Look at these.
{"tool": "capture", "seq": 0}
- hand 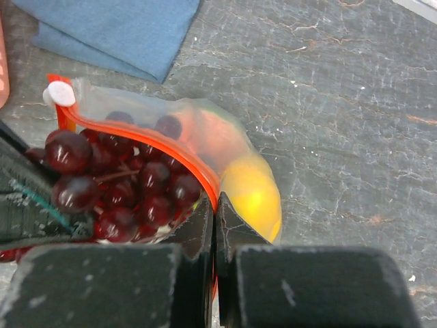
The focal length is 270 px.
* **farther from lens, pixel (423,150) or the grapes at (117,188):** Pixel (423,150).
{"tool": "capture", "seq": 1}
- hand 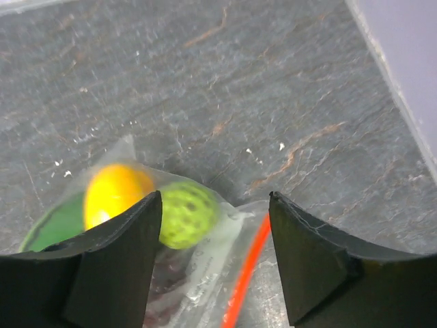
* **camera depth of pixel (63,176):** 39 centimeters.
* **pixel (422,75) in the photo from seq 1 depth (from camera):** 37 centimeters.
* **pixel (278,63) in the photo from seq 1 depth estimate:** 43 centimeters.
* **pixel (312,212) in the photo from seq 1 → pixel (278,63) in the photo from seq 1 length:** 24 centimeters.
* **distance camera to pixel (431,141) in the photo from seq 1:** 37 centimeters.
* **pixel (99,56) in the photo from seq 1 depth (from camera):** 45 centimeters.
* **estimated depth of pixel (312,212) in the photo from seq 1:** 35 centimeters.
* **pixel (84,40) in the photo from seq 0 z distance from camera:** 38 centimeters.
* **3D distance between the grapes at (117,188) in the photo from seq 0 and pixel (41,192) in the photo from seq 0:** 3 centimeters.
